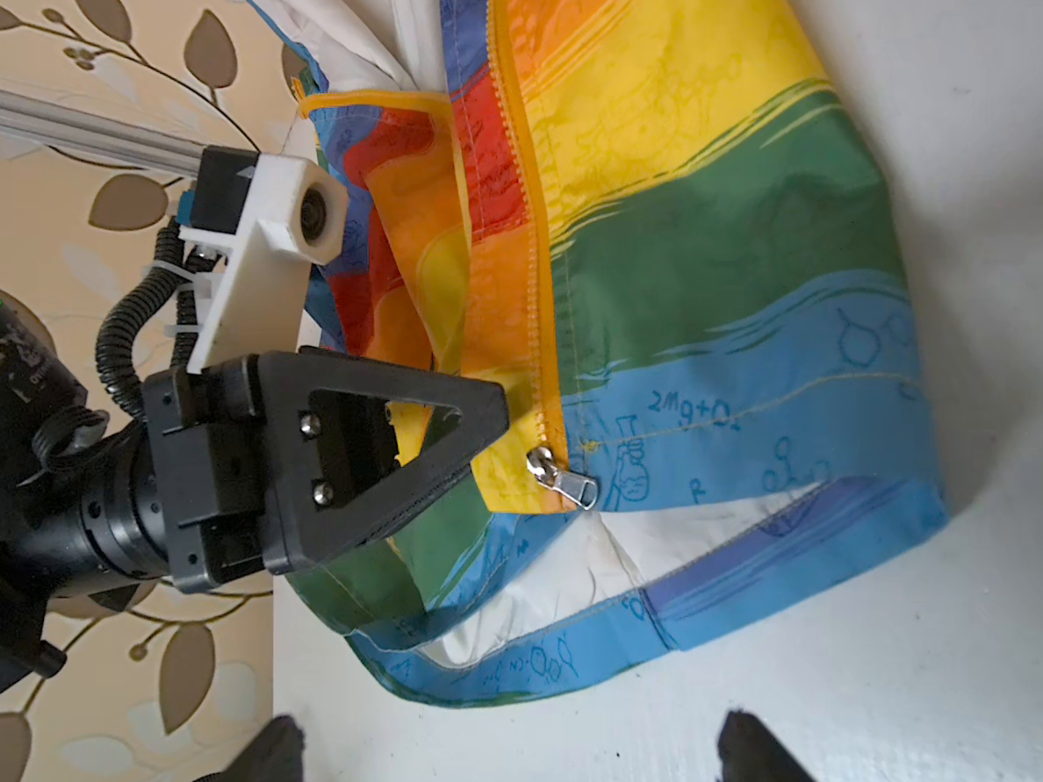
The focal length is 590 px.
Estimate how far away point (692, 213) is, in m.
0.177
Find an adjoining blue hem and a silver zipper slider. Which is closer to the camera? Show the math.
Adjoining blue hem: at (862, 519), depth ~ 14.3 cm
Silver zipper slider: at (575, 485), depth ~ 19.3 cm
Comparison: 14.3 < 19.3
Closer: adjoining blue hem
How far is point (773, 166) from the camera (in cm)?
16.0
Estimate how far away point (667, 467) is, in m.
0.169
